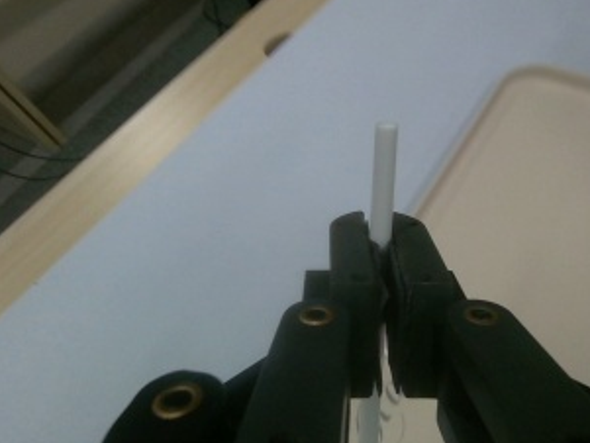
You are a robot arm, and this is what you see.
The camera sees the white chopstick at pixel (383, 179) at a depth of 94 millimeters.
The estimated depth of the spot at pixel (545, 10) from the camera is 415 millimeters.
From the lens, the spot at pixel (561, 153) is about 321 millimeters away.
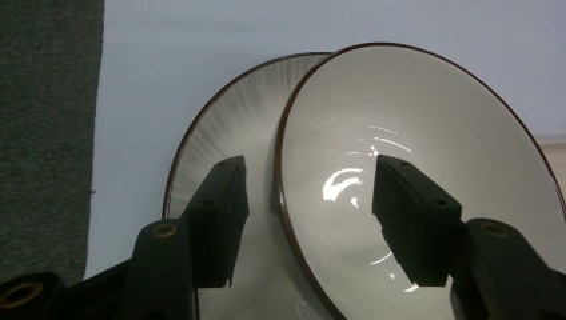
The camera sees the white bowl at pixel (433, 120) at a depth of 138 millimeters.
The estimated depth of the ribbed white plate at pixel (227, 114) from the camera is 139 millimeters.
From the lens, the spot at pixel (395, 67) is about 122 millimeters away.
